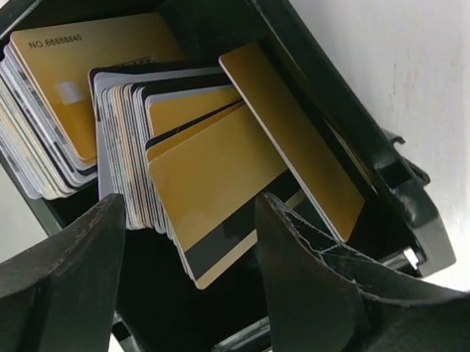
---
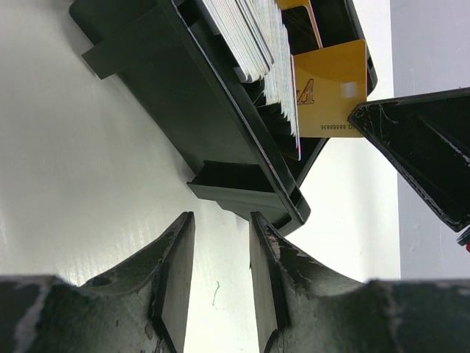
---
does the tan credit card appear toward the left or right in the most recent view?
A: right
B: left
A
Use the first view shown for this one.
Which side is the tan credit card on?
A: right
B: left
B
